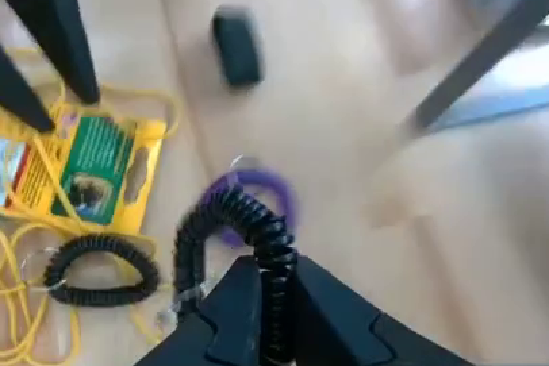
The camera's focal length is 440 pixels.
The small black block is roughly 1.0 in across.
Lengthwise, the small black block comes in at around 2.0 in.
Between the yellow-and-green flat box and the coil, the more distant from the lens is the yellow-and-green flat box.
